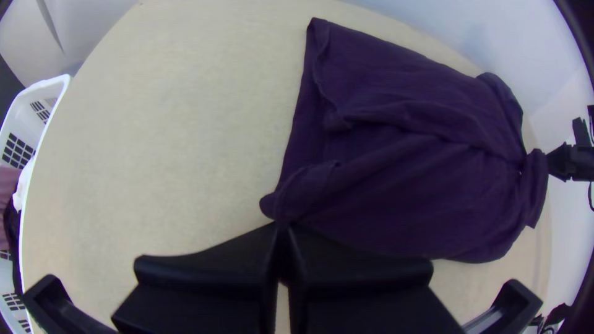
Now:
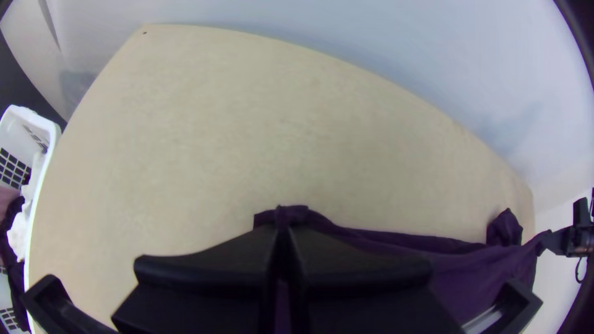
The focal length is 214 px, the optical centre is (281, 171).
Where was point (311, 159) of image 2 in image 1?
[274, 36]
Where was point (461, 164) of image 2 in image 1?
[425, 53]
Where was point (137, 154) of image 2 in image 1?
[140, 57]
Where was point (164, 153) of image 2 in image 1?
[162, 51]
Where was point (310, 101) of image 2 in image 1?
[271, 11]
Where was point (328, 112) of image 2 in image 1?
[286, 15]
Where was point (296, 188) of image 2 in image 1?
[263, 50]
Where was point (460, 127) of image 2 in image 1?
[420, 32]
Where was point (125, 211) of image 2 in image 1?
[127, 90]
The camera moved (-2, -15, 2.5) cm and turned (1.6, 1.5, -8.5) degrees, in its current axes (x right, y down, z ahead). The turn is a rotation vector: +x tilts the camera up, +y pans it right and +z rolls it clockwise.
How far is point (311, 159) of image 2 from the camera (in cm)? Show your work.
In image 1: (274, 36)
Lens distortion: too large to triangulate
Estimated depth ~ 20.7 cm
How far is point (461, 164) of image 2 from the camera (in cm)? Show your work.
In image 1: (425, 53)
Lens distortion: too large to triangulate
Estimated depth ~ 25.6 cm
